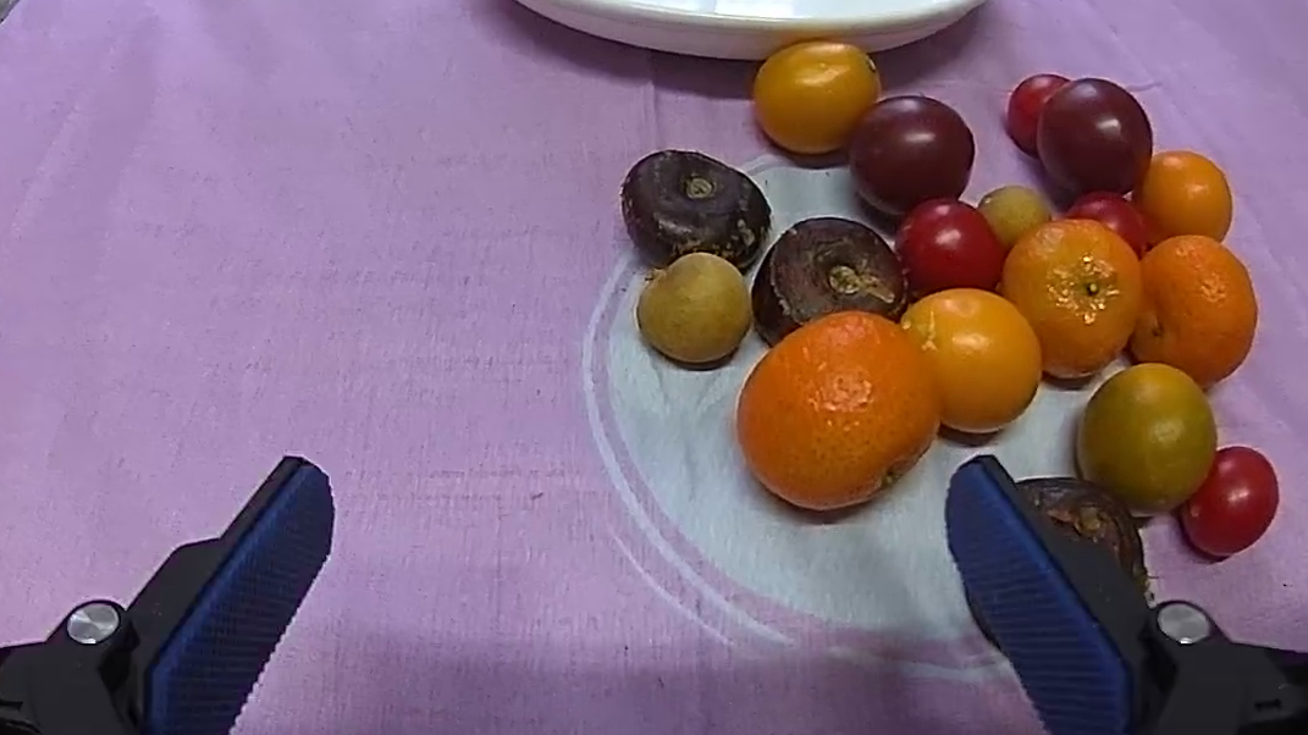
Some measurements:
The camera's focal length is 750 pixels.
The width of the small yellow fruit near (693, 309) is 1.1 inches.
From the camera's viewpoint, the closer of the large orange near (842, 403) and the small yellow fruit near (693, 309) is the large orange.
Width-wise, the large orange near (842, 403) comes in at 1.7 inches.
